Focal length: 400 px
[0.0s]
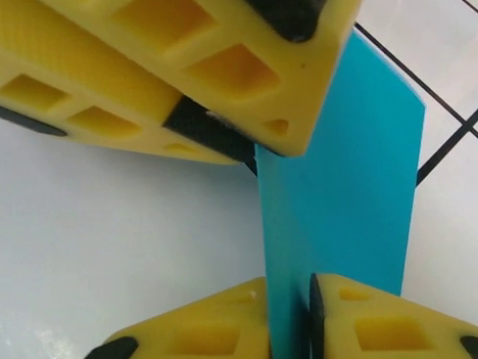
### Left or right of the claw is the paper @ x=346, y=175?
right

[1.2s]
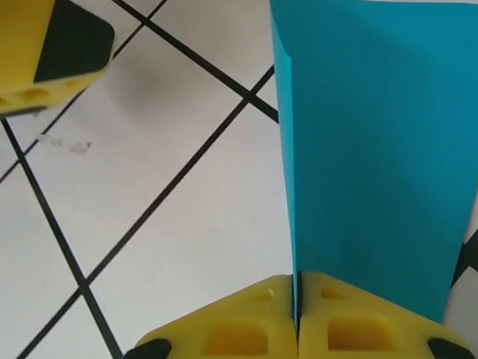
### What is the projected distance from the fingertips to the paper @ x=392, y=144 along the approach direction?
4.8 cm

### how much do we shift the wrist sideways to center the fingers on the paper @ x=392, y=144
right by 3.0 cm

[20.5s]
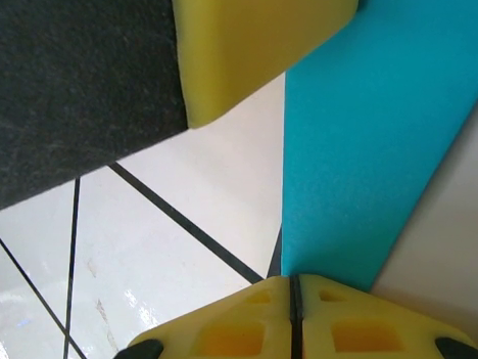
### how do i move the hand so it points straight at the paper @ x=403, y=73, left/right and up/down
right by 1.7 cm / up by 5.3 cm

